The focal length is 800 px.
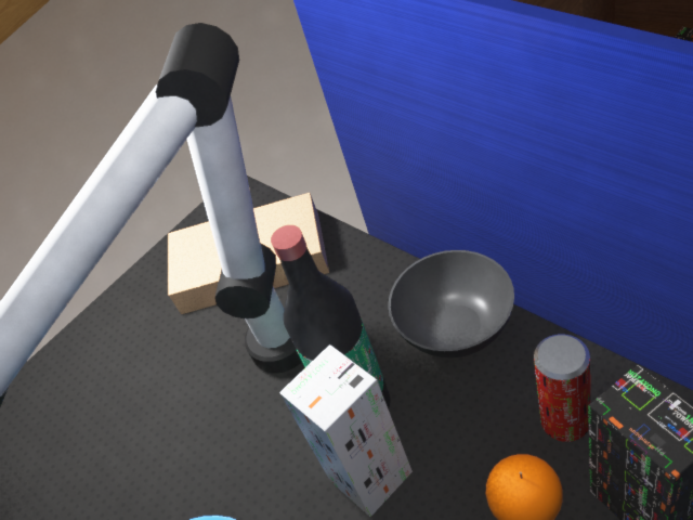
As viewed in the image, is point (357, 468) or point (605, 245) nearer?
point (357, 468)

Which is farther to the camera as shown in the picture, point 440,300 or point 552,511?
point 440,300

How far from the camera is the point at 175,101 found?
27.06 inches

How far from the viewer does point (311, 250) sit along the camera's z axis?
1.07 meters

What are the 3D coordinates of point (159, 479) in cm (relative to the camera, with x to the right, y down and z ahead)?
(-22.2, 26.1, 95.1)

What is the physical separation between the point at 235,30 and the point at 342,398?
227.7 centimetres

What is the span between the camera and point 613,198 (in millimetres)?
1081

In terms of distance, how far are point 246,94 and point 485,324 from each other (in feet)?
5.65

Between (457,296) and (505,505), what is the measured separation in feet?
1.01

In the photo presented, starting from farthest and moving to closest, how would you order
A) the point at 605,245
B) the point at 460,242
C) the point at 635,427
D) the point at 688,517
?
the point at 460,242 → the point at 605,245 → the point at 688,517 → the point at 635,427

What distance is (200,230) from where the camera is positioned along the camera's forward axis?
1.15 m

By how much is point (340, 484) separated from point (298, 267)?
0.27m

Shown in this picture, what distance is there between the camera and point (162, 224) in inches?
87.06

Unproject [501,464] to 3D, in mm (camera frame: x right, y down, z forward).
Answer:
(155, 204, 799)

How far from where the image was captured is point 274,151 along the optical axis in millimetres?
2304

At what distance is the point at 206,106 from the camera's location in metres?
0.69

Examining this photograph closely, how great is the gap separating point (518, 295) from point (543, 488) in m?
0.69

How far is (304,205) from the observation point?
113.0 centimetres

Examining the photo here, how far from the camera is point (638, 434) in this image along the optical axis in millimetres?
663

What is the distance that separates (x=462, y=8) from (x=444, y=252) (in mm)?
314

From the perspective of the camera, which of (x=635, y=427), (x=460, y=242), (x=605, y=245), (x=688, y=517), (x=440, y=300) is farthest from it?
(x=460, y=242)

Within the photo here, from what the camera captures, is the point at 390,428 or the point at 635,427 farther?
the point at 390,428

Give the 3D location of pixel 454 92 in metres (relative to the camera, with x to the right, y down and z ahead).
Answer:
(0.155, -0.241, 1.149)
